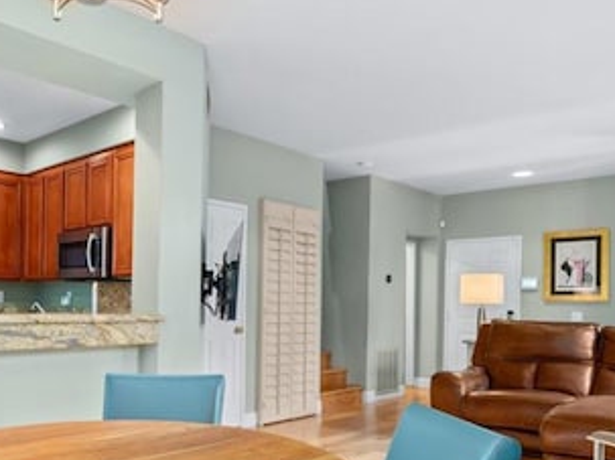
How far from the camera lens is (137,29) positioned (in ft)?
10.2

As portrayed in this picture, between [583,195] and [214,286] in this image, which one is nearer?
[214,286]

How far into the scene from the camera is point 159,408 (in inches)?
83.1

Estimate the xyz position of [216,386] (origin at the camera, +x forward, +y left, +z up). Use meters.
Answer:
(2.16, 0.34, -0.58)

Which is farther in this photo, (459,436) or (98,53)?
(98,53)

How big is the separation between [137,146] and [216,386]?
5.53ft

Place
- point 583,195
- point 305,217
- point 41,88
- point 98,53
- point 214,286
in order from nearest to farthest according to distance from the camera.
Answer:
point 98,53, point 41,88, point 214,286, point 305,217, point 583,195

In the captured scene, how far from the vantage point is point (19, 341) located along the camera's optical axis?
97.6 inches

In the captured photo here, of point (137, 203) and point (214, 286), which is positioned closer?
point (137, 203)

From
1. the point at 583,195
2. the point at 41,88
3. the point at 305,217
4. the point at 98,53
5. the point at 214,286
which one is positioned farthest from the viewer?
the point at 583,195

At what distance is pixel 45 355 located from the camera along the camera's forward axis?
2.63 metres

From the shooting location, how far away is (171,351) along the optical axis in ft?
10.3

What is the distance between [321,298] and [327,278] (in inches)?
13.2

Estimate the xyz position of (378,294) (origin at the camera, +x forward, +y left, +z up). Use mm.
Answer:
(6890, -767, -757)

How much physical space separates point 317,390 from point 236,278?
1.54m

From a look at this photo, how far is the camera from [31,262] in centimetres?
509

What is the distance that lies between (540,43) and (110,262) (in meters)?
3.04

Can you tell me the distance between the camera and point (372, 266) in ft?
22.3

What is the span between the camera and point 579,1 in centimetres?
323

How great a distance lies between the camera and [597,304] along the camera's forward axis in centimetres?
712

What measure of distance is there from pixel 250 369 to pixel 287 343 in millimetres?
497

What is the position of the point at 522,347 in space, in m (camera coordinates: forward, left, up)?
(5.06, -1.71, -0.98)

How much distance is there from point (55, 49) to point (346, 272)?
4673 mm
